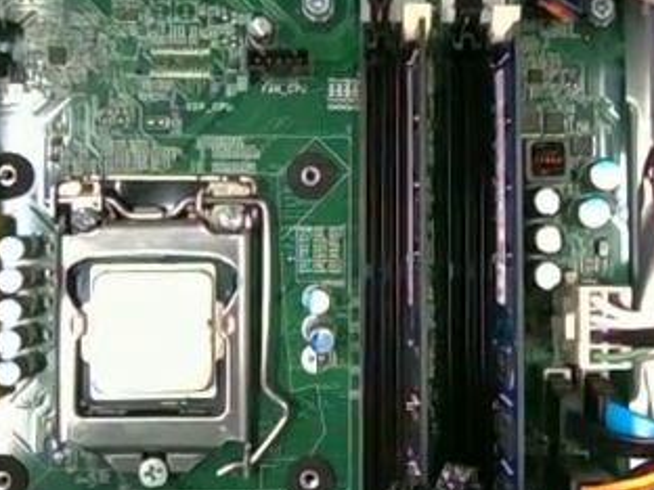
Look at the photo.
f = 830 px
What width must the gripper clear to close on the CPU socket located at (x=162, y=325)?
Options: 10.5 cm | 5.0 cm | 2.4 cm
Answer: 5.0 cm
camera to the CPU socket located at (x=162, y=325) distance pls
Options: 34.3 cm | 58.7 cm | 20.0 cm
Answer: 20.0 cm
